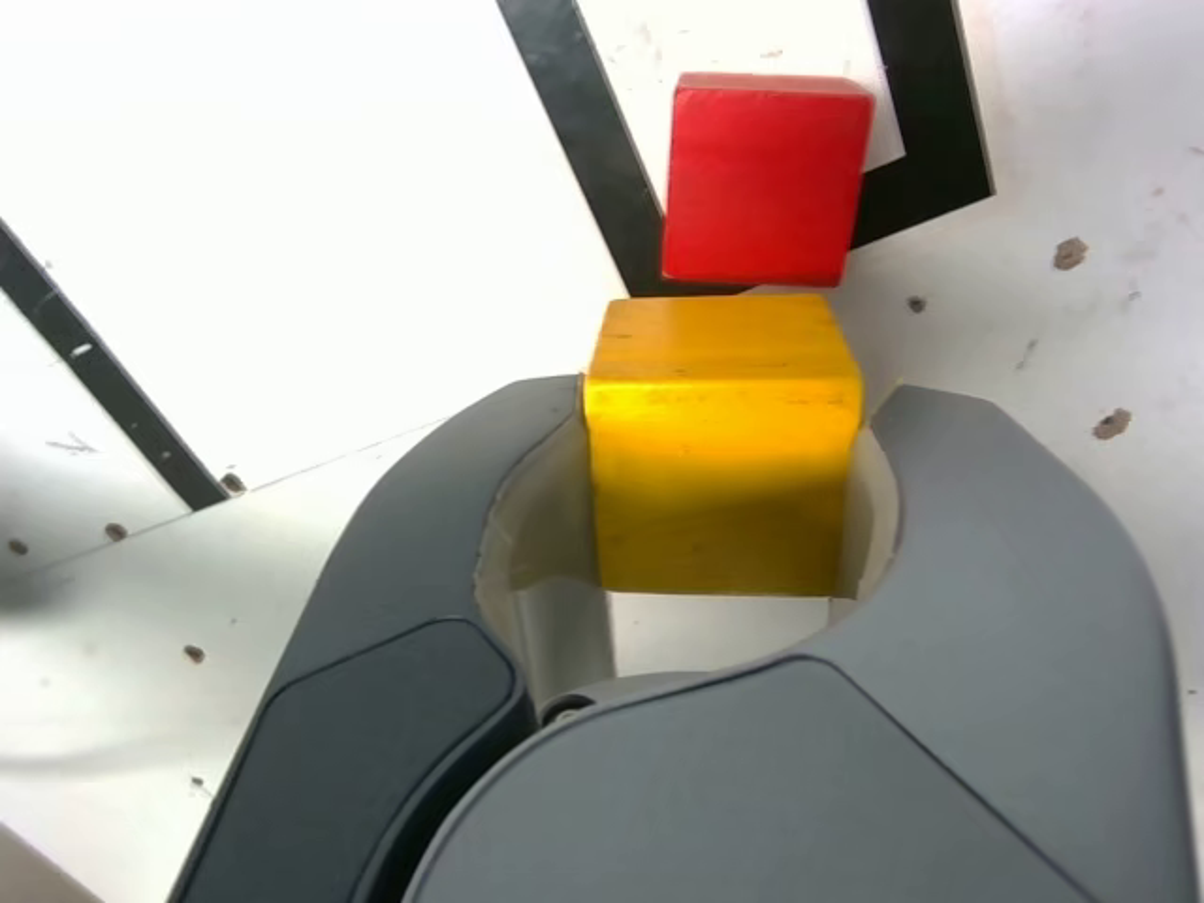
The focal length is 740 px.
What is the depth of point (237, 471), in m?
0.265
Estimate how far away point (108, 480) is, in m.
0.276
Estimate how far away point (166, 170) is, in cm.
21.0
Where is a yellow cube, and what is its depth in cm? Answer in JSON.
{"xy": [666, 396], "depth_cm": 10.0}
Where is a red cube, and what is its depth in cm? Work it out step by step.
Pixel: (766, 155)
Opposite edges: (671, 172), (858, 186)
Apparent size = √((858 - 671)² + (186 - 172)²) = 188 px
Physical size ≈ 3.9 cm
Depth = focal length × physical size / apparent size = 740 × 3.9 / 188 = 15.4 cm
